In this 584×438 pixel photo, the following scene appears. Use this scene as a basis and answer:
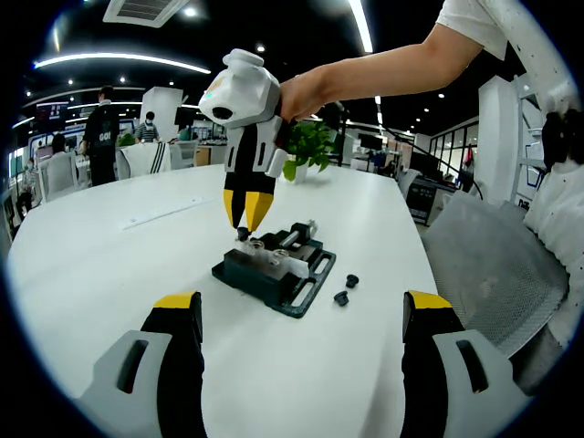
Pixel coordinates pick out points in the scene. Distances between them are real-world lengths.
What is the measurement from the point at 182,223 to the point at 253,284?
26.9 centimetres

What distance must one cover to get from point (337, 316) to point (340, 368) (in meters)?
0.071

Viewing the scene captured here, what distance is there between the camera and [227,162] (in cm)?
23.1

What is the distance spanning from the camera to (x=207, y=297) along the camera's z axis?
0.198m

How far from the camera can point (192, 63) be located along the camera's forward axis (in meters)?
2.856

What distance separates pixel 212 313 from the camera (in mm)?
176

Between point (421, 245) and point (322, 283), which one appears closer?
point (322, 283)

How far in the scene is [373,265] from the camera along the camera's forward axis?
306mm

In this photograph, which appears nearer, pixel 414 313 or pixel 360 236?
pixel 414 313

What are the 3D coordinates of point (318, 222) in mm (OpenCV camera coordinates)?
(47, 22, 469)

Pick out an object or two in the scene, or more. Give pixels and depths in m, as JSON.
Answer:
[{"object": "small dark rubber stopper", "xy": [243, 234], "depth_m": 0.226}]

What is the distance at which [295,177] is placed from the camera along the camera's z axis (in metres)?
0.825

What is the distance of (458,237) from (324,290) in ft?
1.006

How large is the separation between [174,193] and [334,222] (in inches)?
20.59

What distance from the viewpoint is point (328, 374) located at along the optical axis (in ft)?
0.409

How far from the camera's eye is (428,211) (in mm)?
2539

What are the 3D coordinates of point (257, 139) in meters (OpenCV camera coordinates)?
(-0.047, -0.085, 0.206)

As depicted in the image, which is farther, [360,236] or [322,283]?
[360,236]
